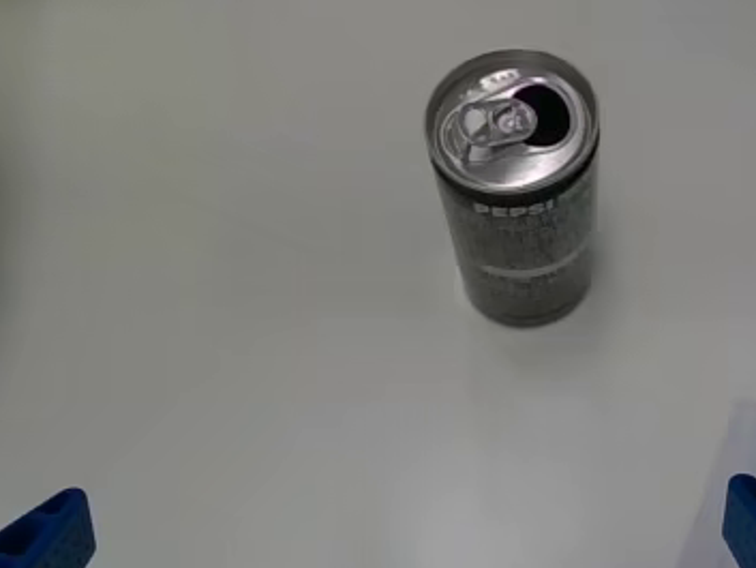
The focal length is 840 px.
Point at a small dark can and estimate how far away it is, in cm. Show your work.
Pixel: (515, 196)
Edge pixels: (440, 188), (596, 188)
Size in pixels = 596 - 440 = 156 px
Physical size ≈ 4.9 cm
Distance = focal length × physical size / size in pixels = 840 × 4.9 / 156 = 26.4 cm
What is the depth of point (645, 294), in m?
0.330
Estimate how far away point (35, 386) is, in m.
0.358
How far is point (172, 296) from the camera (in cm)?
36.6
